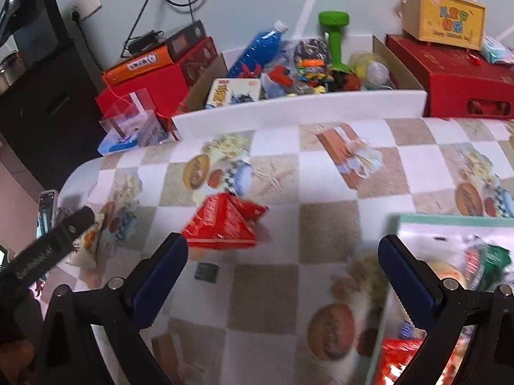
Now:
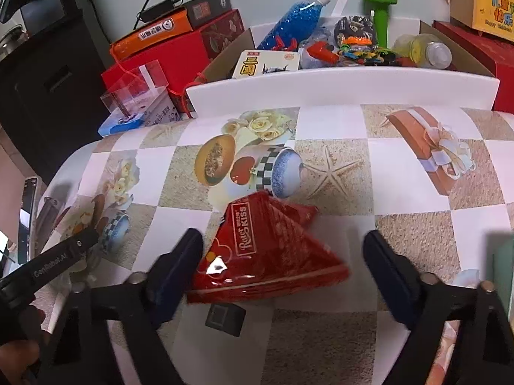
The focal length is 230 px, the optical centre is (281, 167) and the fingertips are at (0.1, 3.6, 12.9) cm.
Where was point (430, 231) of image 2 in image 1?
[340, 214]
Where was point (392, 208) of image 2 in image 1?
[312, 199]
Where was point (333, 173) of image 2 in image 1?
[273, 178]
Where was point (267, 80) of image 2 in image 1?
[231, 110]
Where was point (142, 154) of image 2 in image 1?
[143, 170]
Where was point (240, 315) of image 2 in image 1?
[215, 269]
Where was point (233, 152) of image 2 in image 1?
[208, 166]
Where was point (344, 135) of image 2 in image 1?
[283, 151]
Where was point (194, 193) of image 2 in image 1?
[183, 196]
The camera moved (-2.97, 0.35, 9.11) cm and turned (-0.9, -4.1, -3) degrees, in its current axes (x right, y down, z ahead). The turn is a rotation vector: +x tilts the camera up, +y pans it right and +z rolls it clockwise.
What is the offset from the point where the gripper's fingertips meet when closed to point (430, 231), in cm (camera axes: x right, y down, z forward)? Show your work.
Same point in image 1: (340, 214)
Lens distortion: too large to triangulate
Depth ≈ 12.7 cm
Right of the camera ≈ 10.1 cm
Down from the camera ≈ 4.3 cm
Offset = (right, down, depth) - fingertips = (10.1, 4.3, 12.7) - (0.1, 3.6, 12.9) = (10.0, 0.7, -0.2) cm
Between the fingers? no
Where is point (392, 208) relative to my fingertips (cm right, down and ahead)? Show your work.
Same point in image 1: (312, 199)
Lens distortion: too large to triangulate
Depth ≈ 14.5 cm
Right of the camera ≈ 7.7 cm
Down from the camera ≈ 2.9 cm
Offset = (right, down, depth) - fingertips = (7.7, 2.9, 14.5) - (0.1, 3.6, 12.9) = (7.6, -0.7, 1.6) cm
Between the fingers? no
